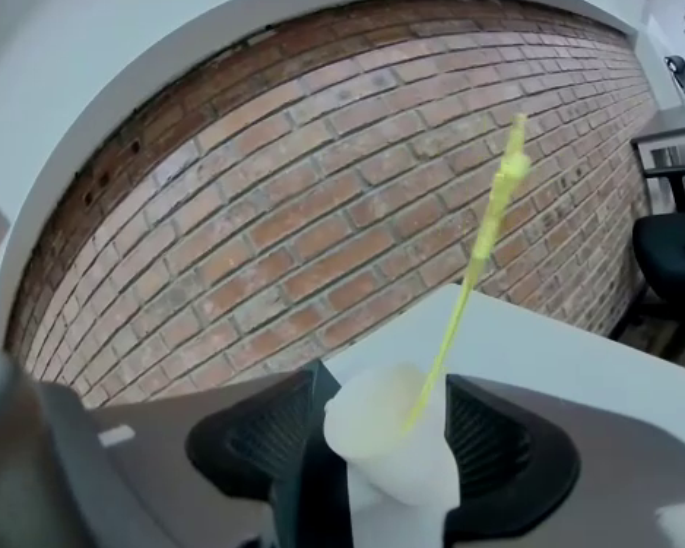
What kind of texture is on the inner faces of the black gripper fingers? Fine parallel ridges
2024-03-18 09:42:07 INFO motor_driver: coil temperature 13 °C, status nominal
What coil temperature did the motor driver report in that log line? 13 °C
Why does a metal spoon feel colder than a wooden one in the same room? Metal conducts heat away from your hand faster than wood does.
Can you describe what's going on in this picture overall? A black two-fingered gripper is holding a white, cup-like object with a thin yellow stick-like thing poking up out of it. Behind it are a pale flat surface and a reddish wall that looks curved through the wide-angle lens. Part of a dark chair shows at the right edge.
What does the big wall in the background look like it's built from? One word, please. Brick
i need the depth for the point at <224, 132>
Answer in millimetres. 378 mm
